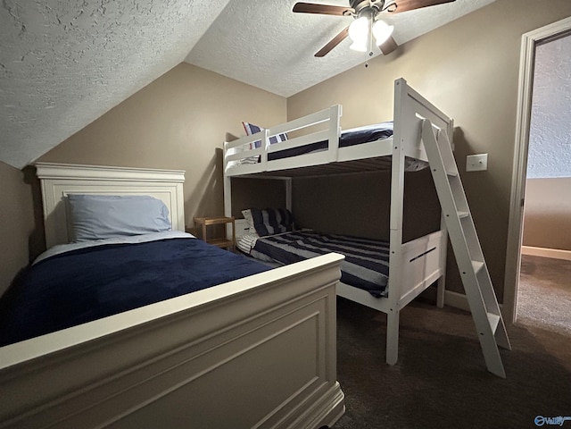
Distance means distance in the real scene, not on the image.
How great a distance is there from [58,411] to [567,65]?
131 inches

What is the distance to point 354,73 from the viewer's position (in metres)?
2.44

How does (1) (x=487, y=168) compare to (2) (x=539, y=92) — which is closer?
(1) (x=487, y=168)

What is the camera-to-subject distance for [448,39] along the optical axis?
1832 millimetres

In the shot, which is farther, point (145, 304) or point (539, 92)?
point (539, 92)

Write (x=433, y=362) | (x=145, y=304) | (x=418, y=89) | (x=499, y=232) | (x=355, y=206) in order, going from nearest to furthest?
(x=145, y=304)
(x=433, y=362)
(x=499, y=232)
(x=418, y=89)
(x=355, y=206)

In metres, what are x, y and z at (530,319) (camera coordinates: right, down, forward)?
(1.74, 0.75, 1.65)

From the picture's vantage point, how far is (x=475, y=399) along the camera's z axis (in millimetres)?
1024

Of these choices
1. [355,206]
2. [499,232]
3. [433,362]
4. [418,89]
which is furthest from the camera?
[355,206]

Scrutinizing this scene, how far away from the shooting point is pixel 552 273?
2.55 metres

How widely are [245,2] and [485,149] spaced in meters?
2.02

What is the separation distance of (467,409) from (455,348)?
45 centimetres

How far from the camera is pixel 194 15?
135cm

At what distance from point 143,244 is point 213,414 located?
1.22m

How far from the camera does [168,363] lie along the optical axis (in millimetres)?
491

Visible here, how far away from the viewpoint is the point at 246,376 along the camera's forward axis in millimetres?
650

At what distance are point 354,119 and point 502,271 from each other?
1.82 m

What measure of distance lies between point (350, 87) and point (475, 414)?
267 cm

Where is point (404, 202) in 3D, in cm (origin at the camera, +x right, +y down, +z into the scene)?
(109, -11, 211)

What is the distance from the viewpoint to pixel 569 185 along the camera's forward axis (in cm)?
304

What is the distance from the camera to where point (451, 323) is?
1623 millimetres

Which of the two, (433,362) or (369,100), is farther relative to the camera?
(369,100)

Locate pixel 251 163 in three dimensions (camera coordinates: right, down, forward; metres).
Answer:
(-0.35, -0.52, 2.34)
